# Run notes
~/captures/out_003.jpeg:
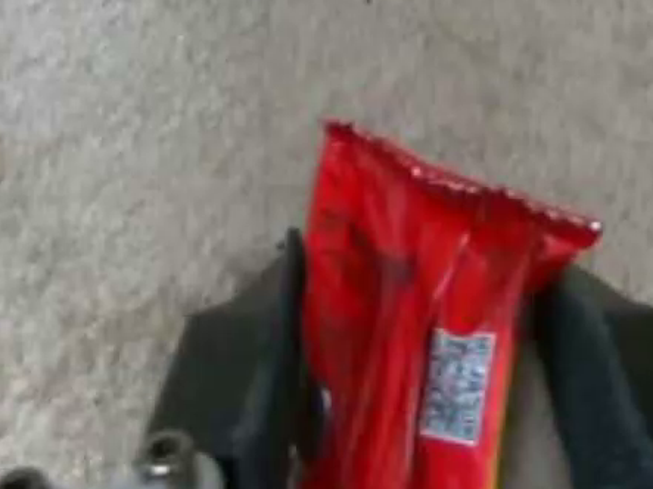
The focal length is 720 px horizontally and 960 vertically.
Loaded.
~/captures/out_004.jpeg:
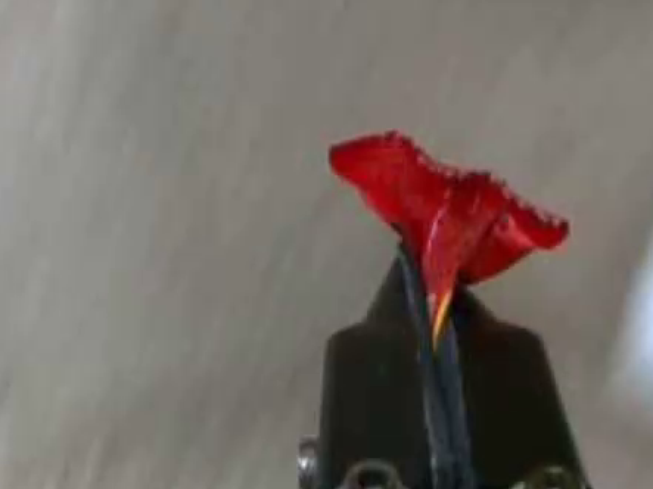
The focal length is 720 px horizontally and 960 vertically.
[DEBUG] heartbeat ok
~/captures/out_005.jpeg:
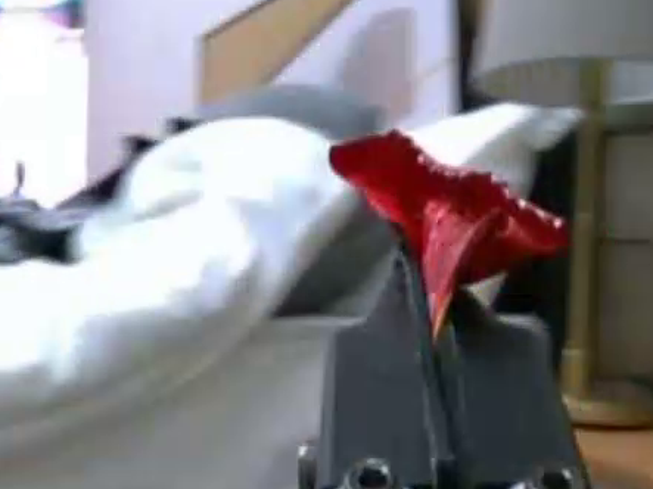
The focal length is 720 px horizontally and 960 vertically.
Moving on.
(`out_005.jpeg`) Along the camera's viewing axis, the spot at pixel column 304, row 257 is 903 mm out.
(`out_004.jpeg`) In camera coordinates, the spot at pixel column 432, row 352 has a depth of 118 mm.
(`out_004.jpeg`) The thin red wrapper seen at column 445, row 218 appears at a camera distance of 127 mm.
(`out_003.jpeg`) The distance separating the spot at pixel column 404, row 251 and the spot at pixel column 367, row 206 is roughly 9 mm.
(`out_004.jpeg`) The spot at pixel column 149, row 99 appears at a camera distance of 181 mm.
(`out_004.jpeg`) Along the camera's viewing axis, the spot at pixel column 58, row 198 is 173 mm out.
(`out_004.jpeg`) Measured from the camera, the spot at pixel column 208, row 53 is 185 mm away.
